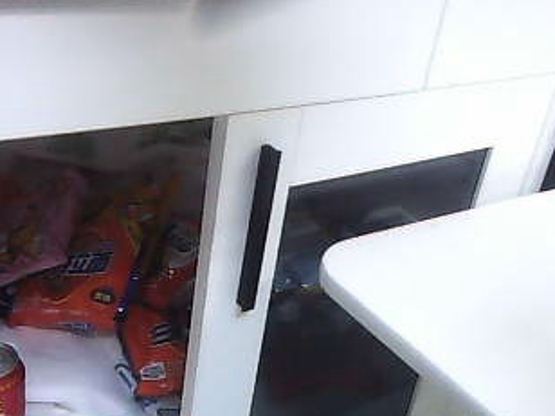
is the spot at pixel <509, 398> more distant from the lens than the spot at pixel <148, 276>
no
Which is the far one, the spot at pixel <400, 386> or the spot at pixel <377, 135>?
the spot at pixel <400, 386>
If I'm looking through this camera, how far away is the spot at pixel <47, 280>? Give it in mm. Roughly is fine.
918mm
For the spot at pixel <103, 27> and the spot at pixel <103, 175>, which is farther from the camera?
the spot at pixel <103, 175>
